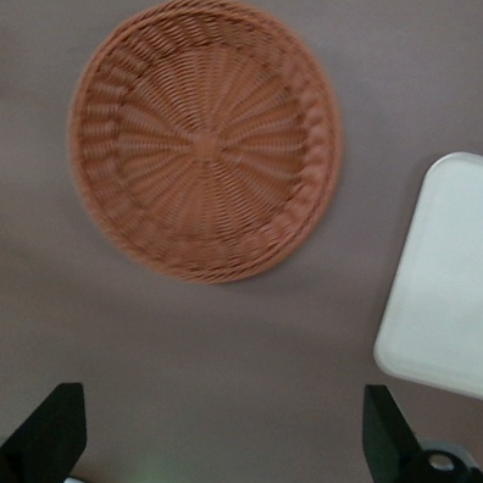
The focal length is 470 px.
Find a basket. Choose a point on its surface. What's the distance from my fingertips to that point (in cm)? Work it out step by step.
Where the fingertips would meet: at (228, 389), depth ≈ 16.3 cm
Basket: at (206, 127), depth ≈ 53.1 cm
Ahead = object depth − fingertip depth = 53.1 − 16.3 = 36.8 cm
Right of the fingertips ≈ -5.1 cm
Down from the fingertips ≈ -17.7 cm
Straight-line distance = √(ahead² + right² + down²) = √(36.8² + (-5.1)² + (-17.7)²) = 41.2 cm
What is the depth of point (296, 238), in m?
0.50
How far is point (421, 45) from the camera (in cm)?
50.1
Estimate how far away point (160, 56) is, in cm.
51.8
